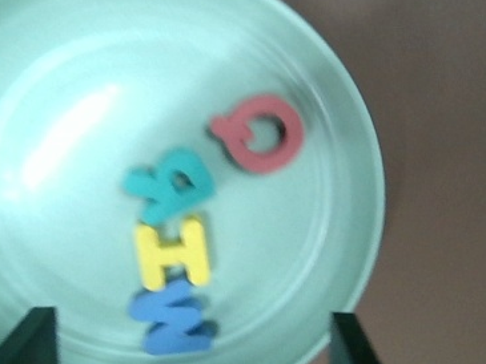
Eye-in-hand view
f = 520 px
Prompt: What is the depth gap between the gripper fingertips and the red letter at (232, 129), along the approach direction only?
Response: 53 mm

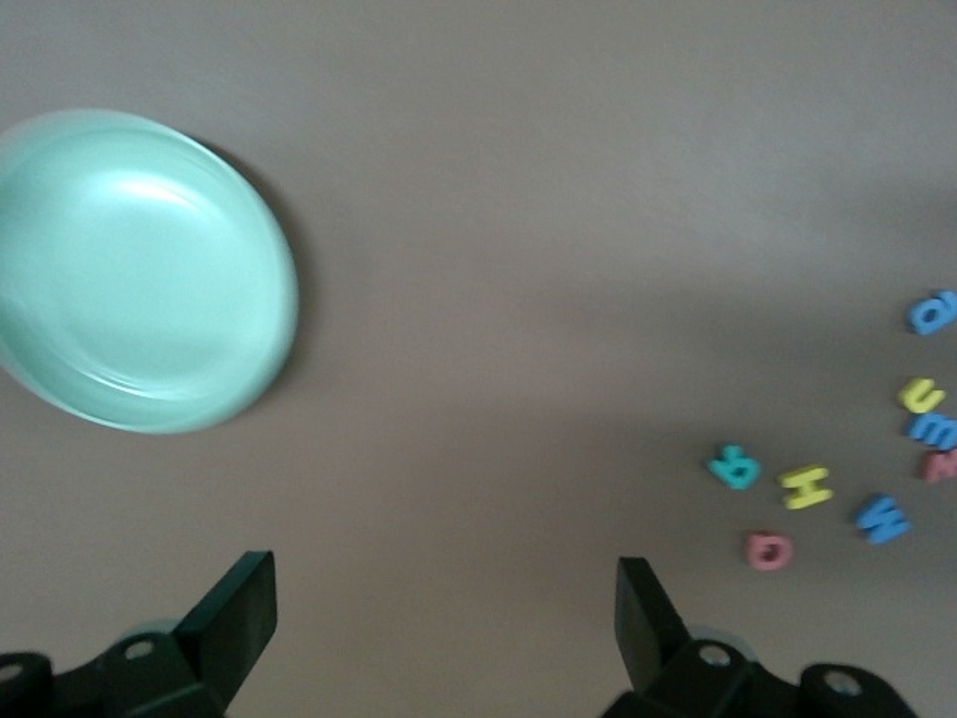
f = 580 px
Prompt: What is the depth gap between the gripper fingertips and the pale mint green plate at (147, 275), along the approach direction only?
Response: 231 mm

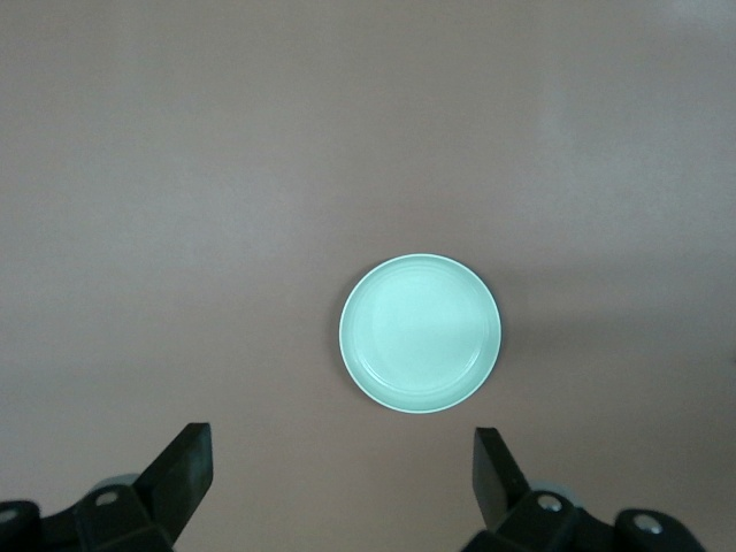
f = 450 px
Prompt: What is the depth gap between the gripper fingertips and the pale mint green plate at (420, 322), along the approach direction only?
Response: 406 mm

